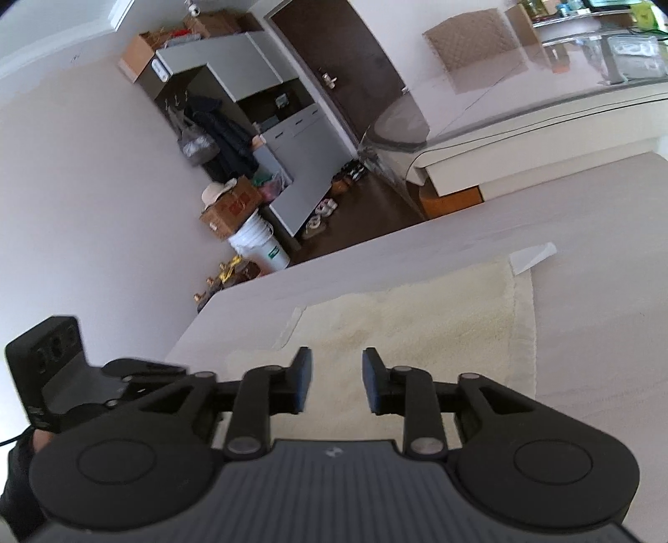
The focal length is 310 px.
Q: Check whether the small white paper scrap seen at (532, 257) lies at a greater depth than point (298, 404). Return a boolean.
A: True
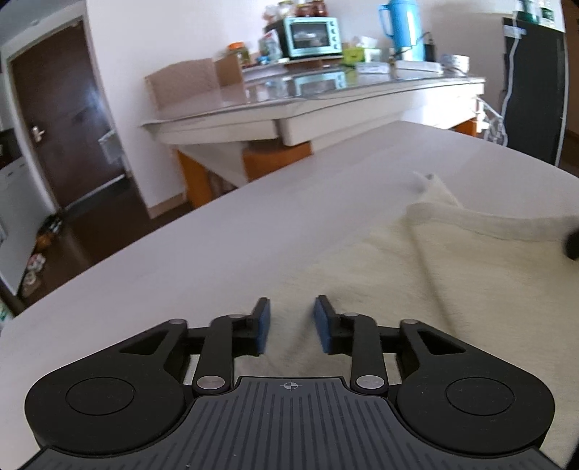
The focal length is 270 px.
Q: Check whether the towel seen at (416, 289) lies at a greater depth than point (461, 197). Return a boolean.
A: False
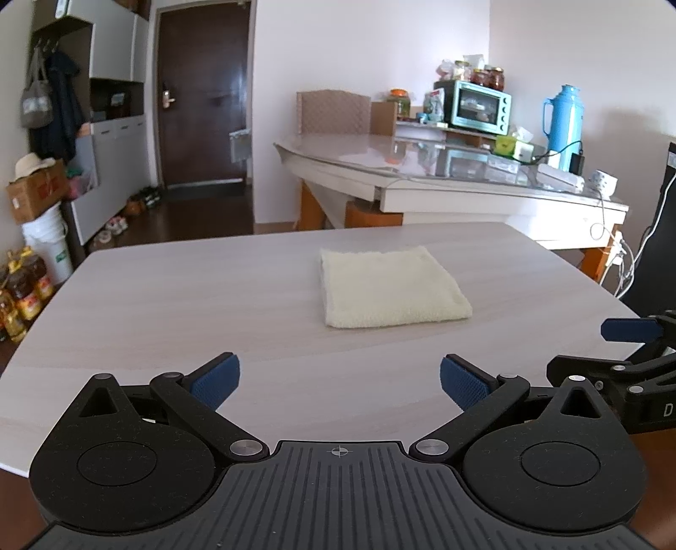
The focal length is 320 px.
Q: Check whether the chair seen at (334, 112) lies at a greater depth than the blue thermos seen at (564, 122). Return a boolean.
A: True
